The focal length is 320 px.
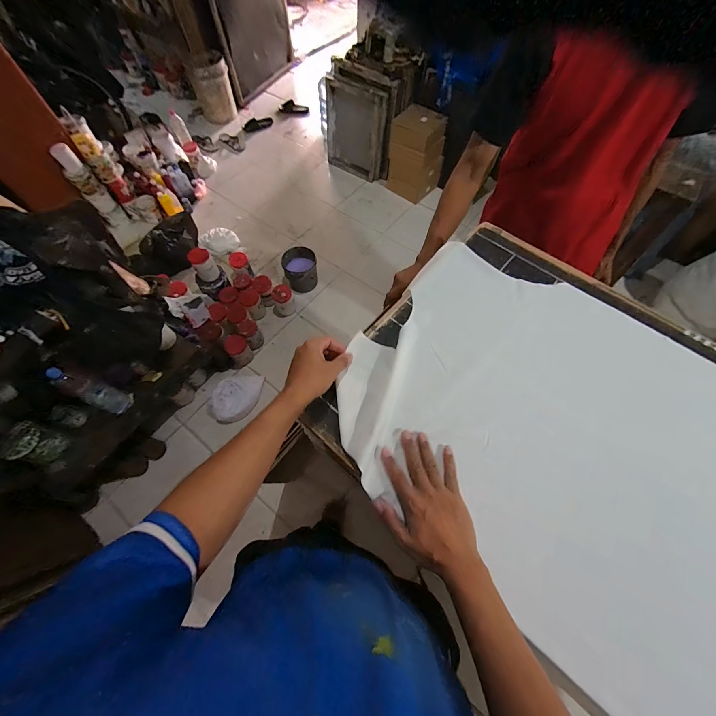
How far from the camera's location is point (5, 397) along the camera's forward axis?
1.259m

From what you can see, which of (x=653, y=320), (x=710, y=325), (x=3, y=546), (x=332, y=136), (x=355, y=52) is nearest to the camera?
(x=653, y=320)

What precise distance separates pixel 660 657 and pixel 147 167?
3016 mm

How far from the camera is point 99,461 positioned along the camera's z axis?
4.307 feet

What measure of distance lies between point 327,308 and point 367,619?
1.648 m

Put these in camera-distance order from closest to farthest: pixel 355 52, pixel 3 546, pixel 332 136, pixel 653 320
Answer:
pixel 653 320 < pixel 3 546 < pixel 355 52 < pixel 332 136

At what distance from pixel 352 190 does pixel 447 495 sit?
244.7cm

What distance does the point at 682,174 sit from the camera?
1239mm

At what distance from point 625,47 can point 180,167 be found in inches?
95.02

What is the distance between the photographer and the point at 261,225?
215.5cm

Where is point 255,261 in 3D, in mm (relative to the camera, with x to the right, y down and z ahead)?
(-634, -598, 1958)

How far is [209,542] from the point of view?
35.9 cm

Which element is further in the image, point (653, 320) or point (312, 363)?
point (653, 320)

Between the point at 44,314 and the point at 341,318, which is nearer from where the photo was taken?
the point at 44,314

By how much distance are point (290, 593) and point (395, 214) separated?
2.246m

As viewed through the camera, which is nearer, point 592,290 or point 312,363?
point 312,363

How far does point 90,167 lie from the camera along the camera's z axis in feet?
6.128

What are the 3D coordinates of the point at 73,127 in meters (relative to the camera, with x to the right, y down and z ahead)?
(-1.613, -1.308, 1.792)

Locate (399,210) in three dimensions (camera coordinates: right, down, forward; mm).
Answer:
(288, -1024, 2191)

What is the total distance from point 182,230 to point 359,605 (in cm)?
210.5

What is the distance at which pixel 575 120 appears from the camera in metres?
0.679

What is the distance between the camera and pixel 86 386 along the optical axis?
1162 millimetres

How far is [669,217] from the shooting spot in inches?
46.60
